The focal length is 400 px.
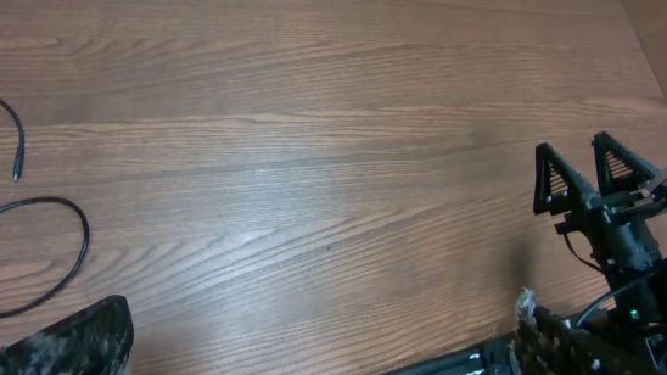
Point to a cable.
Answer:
(84, 251)

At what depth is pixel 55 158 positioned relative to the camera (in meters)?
0.456

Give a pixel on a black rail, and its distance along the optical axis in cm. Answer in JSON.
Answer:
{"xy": [450, 370], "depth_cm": 51.6}

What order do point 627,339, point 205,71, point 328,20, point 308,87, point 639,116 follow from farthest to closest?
point 639,116
point 328,20
point 308,87
point 205,71
point 627,339

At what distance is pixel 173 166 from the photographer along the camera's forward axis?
49.6 cm

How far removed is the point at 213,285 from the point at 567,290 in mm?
547

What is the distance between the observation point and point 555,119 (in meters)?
0.740

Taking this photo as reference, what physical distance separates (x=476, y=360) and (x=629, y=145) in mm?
571

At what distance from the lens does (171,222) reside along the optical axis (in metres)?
0.477

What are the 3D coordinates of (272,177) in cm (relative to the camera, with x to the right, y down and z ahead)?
(-8.3, -1.4, 53.4)

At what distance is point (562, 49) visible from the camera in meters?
0.806

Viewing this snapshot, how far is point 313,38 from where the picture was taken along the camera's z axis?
0.619 meters

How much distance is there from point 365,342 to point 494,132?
1.365 ft

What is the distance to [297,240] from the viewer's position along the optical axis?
52.0 cm

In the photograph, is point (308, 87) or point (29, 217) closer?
point (29, 217)

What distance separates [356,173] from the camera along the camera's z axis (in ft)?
1.888

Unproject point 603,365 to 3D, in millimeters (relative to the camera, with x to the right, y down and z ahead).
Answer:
(46, 31, 68)

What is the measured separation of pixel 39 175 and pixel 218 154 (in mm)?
202

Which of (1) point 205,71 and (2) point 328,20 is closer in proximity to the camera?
(1) point 205,71
